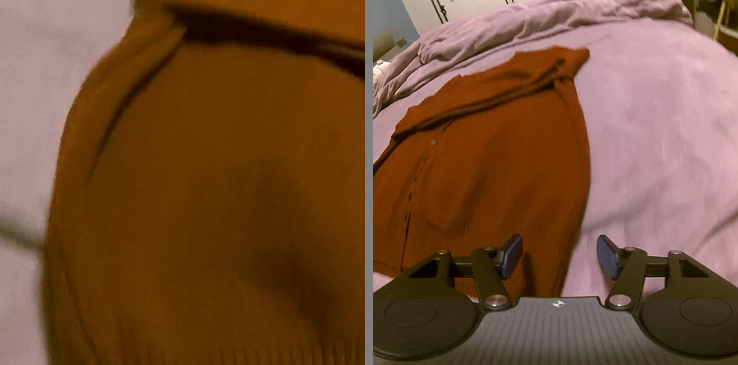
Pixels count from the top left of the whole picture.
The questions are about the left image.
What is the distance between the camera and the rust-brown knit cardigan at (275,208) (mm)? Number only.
201
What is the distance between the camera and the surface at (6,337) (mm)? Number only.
159
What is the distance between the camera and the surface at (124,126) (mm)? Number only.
220
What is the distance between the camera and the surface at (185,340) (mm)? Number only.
160
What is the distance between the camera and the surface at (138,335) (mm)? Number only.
157
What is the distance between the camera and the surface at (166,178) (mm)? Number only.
205
